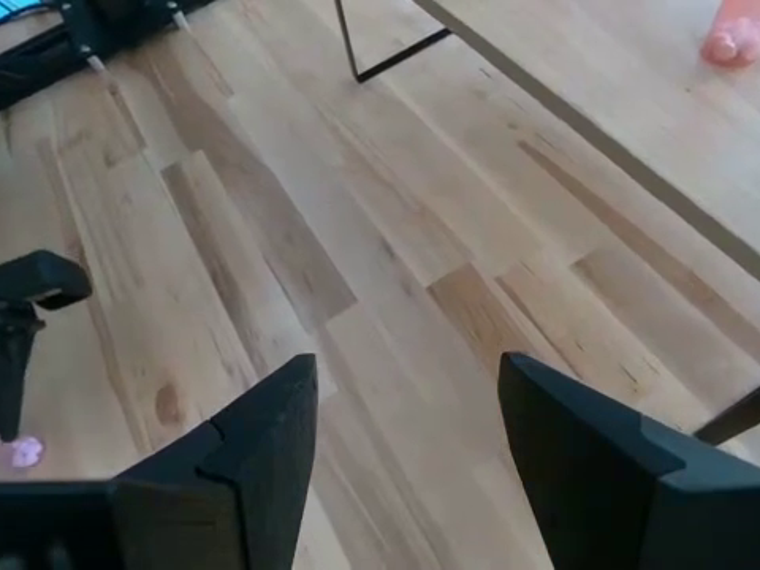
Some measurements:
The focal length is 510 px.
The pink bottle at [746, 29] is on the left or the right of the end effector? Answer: right
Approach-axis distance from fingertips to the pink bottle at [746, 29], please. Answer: 14.6 cm
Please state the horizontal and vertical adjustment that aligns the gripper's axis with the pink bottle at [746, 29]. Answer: 15.1 cm right, 8.2 cm up
